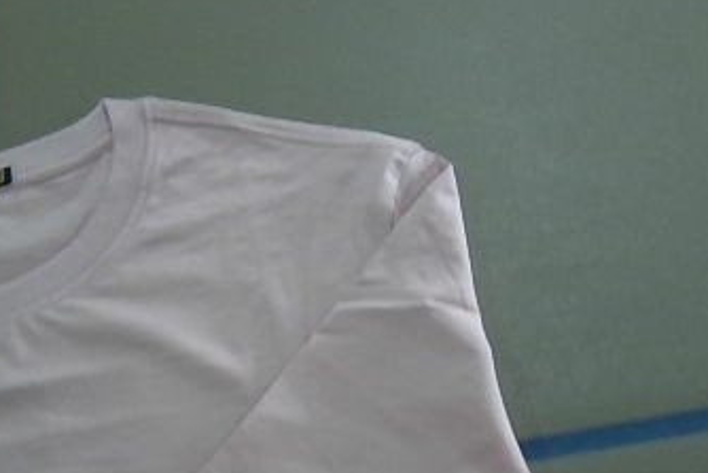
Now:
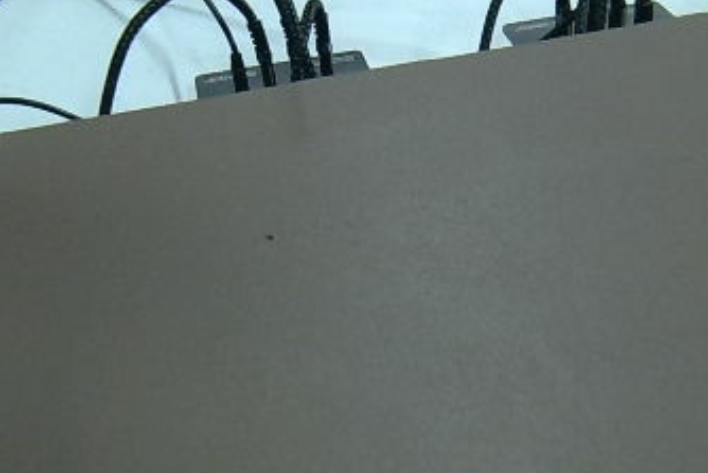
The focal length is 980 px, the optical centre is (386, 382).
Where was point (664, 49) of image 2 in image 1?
out of view
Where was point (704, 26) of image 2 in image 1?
out of view
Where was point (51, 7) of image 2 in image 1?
out of view
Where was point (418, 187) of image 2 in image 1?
out of view
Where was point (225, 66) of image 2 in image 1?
out of view
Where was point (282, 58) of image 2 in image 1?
out of view
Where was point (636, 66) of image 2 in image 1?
out of view
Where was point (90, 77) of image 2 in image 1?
out of view
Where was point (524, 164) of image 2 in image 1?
out of view
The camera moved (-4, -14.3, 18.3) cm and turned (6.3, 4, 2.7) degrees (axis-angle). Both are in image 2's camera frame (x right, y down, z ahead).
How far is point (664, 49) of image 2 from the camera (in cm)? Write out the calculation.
Match in image 1: out of view, so can't triangulate
Estimated depth ~ 41.9 cm
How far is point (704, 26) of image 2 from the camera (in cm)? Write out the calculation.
Match in image 1: out of view, so can't triangulate
Estimated depth ~ 42.7 cm
